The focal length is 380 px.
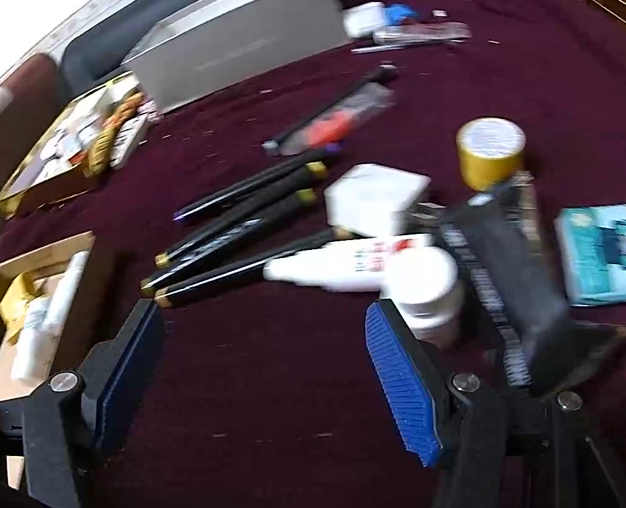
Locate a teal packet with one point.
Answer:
(621, 254)

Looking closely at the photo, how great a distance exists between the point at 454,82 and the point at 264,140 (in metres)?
0.191

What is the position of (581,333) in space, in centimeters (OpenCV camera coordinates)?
(11.4, 3.6, 12.9)

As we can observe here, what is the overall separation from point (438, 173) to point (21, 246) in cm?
52.5

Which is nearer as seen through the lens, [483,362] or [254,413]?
[483,362]

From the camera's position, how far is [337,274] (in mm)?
212

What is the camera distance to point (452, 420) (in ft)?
0.241

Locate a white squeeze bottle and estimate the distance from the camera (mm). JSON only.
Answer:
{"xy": [345, 268], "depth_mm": 209}

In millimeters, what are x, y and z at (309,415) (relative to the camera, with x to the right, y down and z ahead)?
(0, 87, 193)

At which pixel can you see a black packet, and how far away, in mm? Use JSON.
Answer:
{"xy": [506, 273], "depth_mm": 166}

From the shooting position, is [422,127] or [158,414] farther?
[422,127]

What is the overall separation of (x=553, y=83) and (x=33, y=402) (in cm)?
38.1

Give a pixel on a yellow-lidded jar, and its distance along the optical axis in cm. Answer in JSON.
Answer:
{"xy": [488, 150], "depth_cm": 21.1}

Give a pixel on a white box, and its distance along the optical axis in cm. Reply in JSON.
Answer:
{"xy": [374, 196], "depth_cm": 23.5}

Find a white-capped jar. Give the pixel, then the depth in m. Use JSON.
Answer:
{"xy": [425, 294], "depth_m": 0.151}

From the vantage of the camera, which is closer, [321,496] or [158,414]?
[321,496]

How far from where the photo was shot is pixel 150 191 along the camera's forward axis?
38.0 centimetres

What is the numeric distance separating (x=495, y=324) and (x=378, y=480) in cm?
9.1

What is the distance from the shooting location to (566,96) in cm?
24.9

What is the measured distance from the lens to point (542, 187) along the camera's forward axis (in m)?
0.218

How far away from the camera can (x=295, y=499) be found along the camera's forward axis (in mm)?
166

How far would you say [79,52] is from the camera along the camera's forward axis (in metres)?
1.277

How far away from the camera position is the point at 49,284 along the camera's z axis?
1.127ft
